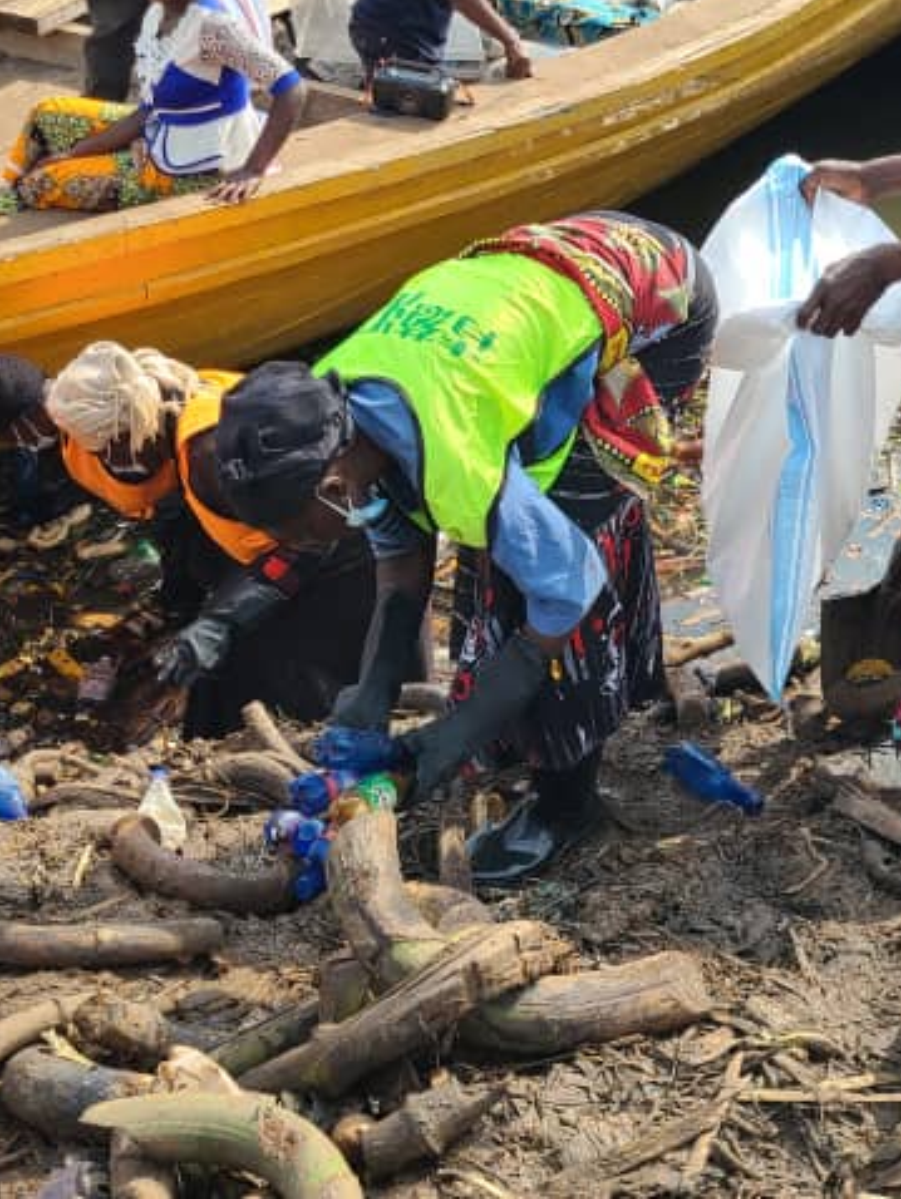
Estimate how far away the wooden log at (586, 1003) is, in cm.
303.9
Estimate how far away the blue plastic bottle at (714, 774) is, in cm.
413.3
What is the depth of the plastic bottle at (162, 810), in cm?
381.4
